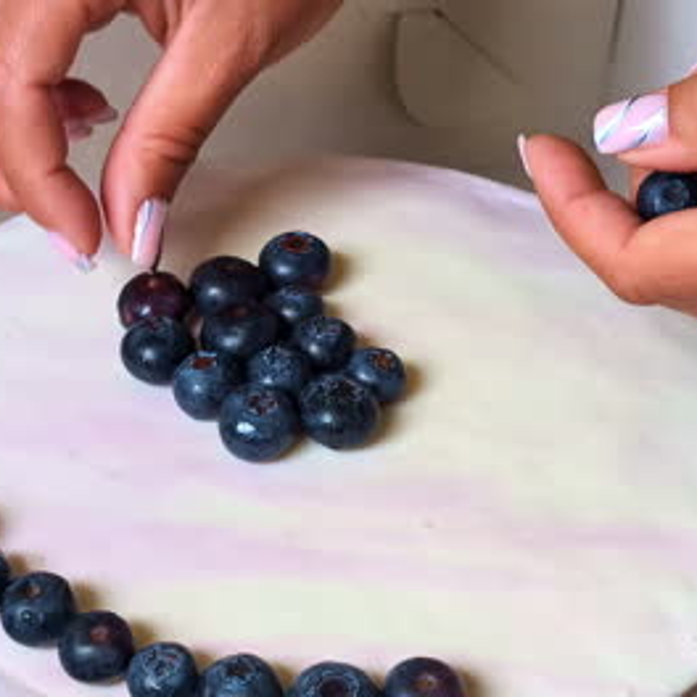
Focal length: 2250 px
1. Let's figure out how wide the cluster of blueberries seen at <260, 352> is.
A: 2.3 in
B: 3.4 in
A: 2.3 in
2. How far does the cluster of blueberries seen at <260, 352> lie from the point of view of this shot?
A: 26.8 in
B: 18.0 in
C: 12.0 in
B: 18.0 in
